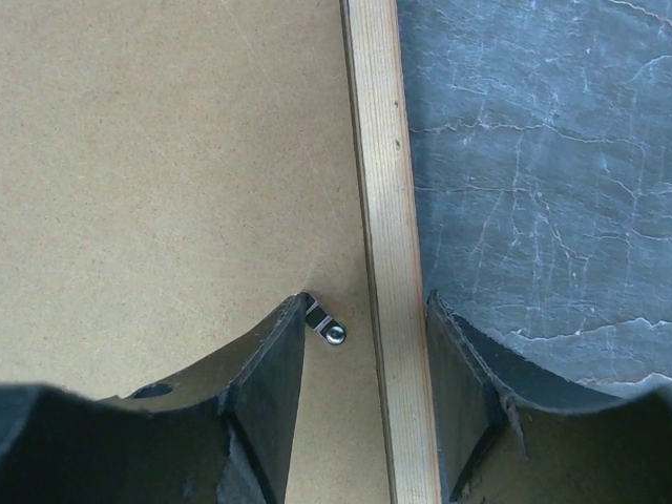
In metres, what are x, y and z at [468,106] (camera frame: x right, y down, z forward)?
(0.048, -0.052, 0.159)

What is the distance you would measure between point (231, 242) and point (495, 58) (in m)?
0.11

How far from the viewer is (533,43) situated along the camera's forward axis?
156mm

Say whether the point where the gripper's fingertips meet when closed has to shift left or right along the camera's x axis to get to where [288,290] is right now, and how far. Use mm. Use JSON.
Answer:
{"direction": "left", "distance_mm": 26}

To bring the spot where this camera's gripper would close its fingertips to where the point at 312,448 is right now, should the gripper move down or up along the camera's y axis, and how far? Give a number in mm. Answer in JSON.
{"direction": "down", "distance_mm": 52}

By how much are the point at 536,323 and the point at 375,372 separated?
62 mm

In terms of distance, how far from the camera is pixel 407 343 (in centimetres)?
14.3

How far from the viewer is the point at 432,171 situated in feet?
0.53

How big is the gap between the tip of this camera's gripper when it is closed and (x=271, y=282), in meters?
0.03

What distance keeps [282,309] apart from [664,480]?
105mm

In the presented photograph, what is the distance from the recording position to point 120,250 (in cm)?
15.7

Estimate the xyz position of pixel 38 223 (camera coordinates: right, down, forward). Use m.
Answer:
(-0.099, -0.010, 0.158)

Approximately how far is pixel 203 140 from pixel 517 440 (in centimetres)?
13.6

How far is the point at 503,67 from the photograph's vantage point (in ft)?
0.52

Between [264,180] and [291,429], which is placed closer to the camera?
[291,429]

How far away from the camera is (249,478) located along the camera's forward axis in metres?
0.08

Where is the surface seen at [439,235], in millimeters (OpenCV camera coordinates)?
(38, -6, 162)

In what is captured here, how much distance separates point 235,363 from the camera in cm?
9.0

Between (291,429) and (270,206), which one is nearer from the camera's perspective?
(291,429)

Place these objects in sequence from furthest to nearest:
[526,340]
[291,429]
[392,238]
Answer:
[526,340] → [392,238] → [291,429]

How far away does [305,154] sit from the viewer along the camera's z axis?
0.16 meters

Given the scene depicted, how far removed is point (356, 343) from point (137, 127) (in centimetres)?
10.3

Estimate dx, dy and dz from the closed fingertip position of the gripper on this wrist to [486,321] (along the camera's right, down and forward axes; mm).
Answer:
(46, 8, 14)

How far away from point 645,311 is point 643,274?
0.01m

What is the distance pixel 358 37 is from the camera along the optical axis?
0.454 ft

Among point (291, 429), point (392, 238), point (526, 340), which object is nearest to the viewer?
point (291, 429)

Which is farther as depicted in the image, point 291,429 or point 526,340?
point 526,340
